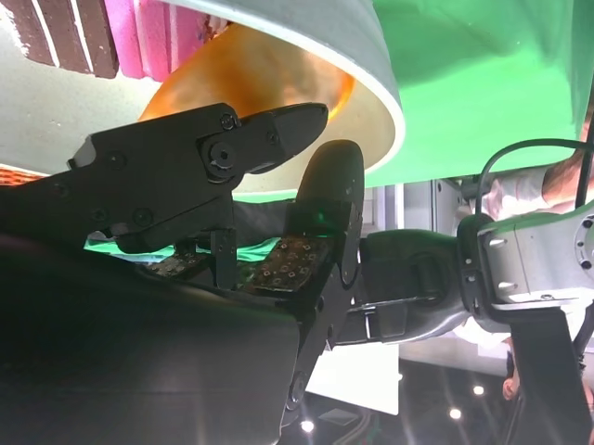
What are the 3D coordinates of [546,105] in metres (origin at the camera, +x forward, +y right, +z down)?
(0.318, 0.218, -0.104)

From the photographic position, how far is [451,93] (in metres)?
0.300

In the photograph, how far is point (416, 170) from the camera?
1.765 ft

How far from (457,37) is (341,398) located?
2497mm

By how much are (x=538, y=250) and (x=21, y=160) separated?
0.278 metres

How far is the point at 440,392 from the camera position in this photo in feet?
12.698

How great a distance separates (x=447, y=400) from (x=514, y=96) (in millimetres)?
4260

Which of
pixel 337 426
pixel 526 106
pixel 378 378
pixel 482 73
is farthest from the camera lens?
pixel 337 426

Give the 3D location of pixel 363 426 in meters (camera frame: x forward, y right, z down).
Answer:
(4.061, 0.707, 2.332)

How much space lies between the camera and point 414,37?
22.9 centimetres

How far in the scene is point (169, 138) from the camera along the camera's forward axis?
7.5cm

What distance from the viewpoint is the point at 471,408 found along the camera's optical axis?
143.70 inches

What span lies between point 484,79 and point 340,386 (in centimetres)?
243.0

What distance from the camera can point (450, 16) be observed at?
8.25 inches

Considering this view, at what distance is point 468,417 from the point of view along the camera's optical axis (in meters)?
3.629

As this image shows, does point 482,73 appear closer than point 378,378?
Yes

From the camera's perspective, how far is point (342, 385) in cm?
238.0

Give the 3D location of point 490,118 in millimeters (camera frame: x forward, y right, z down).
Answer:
(349, 184, -101)

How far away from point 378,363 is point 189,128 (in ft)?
8.009

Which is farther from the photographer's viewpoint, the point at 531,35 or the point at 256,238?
the point at 256,238

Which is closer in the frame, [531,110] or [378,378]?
[531,110]

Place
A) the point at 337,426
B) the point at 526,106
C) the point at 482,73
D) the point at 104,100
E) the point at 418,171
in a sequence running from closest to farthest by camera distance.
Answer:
the point at 104,100, the point at 482,73, the point at 526,106, the point at 418,171, the point at 337,426

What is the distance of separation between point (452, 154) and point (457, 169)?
0.082m
